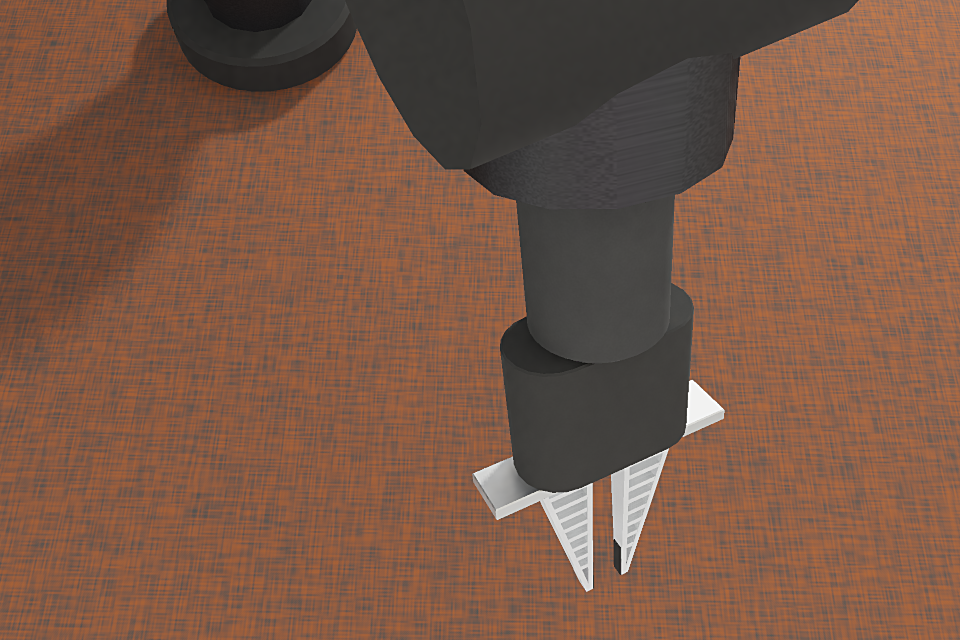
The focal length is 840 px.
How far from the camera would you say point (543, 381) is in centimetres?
28.3

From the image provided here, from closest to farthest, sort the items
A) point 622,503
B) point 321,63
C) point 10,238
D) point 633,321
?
1. point 633,321
2. point 622,503
3. point 10,238
4. point 321,63

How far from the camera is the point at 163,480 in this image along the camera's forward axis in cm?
50.9

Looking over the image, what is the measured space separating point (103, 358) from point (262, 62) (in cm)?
23.7

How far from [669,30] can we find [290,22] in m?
0.493

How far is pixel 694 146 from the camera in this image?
222 mm

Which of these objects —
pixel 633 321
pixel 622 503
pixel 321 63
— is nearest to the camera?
pixel 633 321

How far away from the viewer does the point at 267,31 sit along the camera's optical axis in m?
0.614

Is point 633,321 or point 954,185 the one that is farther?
point 954,185

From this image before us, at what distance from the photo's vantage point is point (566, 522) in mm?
355

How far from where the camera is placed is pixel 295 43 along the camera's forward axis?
0.610 m

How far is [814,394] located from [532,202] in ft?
1.243

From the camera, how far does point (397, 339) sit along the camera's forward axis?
551 millimetres

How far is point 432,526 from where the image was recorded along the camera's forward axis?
0.500 meters

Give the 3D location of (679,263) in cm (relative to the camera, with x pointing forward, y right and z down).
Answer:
(57.9, 13.8, -3.9)

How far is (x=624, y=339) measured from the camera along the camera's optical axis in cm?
27.4

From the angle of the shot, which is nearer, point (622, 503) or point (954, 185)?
point (622, 503)

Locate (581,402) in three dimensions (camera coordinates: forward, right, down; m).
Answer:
(0.292, 0.036, 0.029)

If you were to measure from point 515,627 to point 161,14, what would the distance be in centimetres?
53.5

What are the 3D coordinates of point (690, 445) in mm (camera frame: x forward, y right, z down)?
(524, 132, 79)

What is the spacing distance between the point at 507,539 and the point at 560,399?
23.4 centimetres

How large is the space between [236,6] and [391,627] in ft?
1.419

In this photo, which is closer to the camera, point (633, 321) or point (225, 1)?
point (633, 321)
